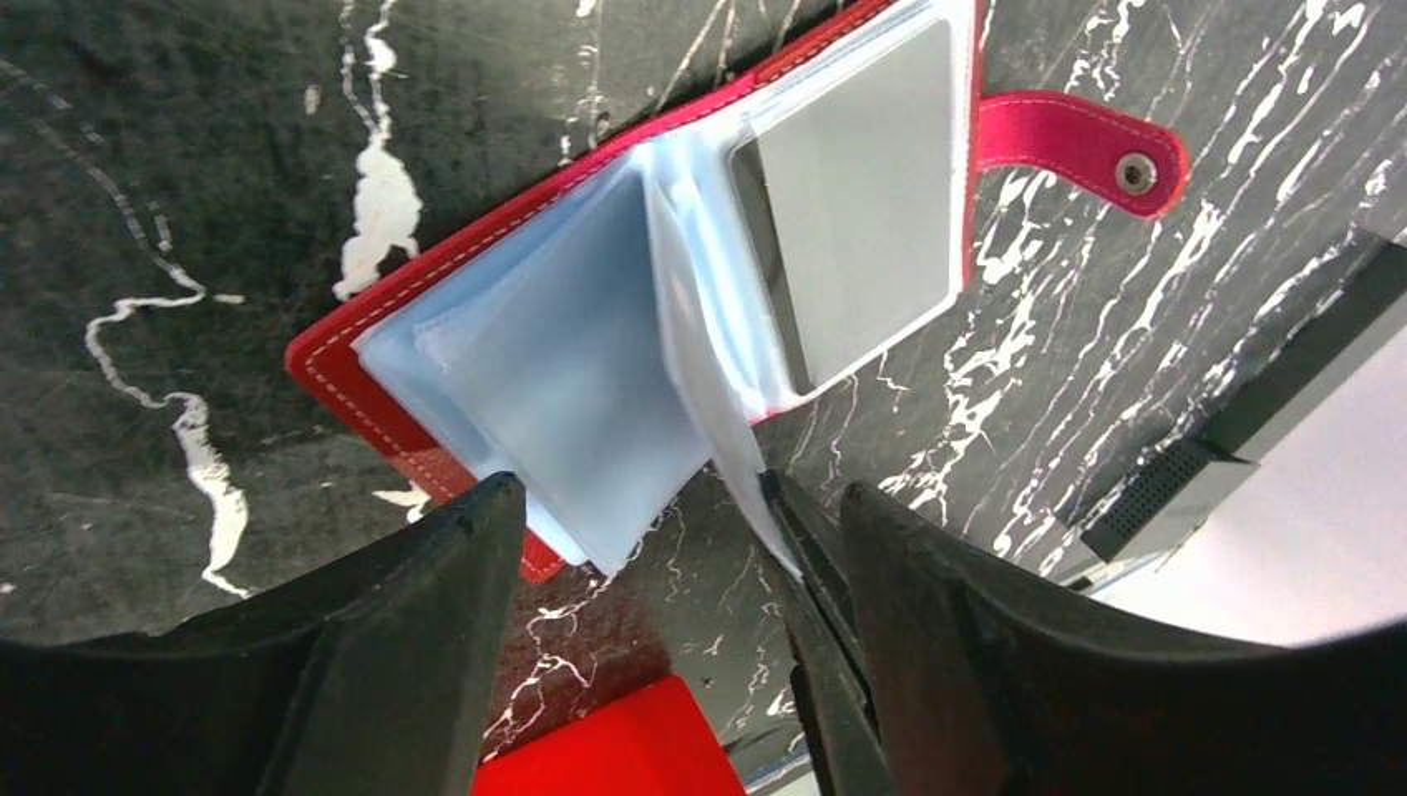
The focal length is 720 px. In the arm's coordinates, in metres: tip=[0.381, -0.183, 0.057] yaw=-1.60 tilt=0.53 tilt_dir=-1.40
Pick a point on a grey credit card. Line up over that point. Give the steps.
Grey credit card: pixel (842, 174)
Where the gripper would land: (625, 415)
Offset right in the image ~ 0.057 m
Offset up in the image ~ 0.044 m
Image right, in the arm's axes = (cos(yaw), sin(yaw)) = (cos(-1.60), sin(-1.60)) = (-0.029, -1.000)
Image up, in the arm's axes = (-sin(yaw), cos(yaw)) = (1.000, -0.029)
Move = offset right * image right + offset up * image up = 0.057 * (-0.029, -1.000) + 0.044 * (1.000, -0.029) = (0.042, -0.058) m
Goal = tip + move = (0.381, -0.183) + (0.042, -0.058) = (0.423, -0.241) m
Length of the move = sqrt(0.042**2 + (-0.058)**2) = 0.072 m
Lined up already (within 0.02 m)? 0.072 >= 0.02, so no
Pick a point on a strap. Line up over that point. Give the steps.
Strap: pixel (1047, 131)
Where the gripper would land: (625, 415)
Offset right in the image ~ 0.111 m
Offset up in the image ~ 0.046 m
Image right, in the arm's axes = (cos(yaw), sin(yaw)) = (cos(-1.60), sin(-1.60)) = (-0.029, -1.000)
Image up, in the arm's axes = (-sin(yaw), cos(yaw)) = (1.000, -0.029)
Move = offset right * image right + offset up * image up = 0.111 * (-0.029, -1.000) + 0.046 * (1.000, -0.029) = (0.043, -0.112) m
Goal = tip + move = (0.381, -0.183) + (0.043, -0.112) = (0.424, -0.295) m
Length of the move = sqrt(0.043**2 + (-0.112)**2) = 0.120 m
Lined up already (within 0.02 m)? 0.120 >= 0.02, so no
